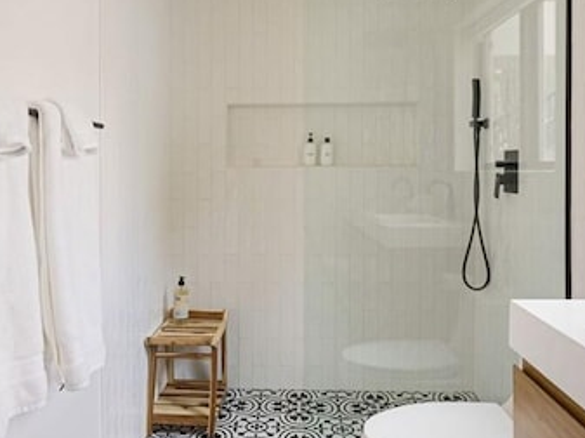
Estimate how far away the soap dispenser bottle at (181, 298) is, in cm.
287.9
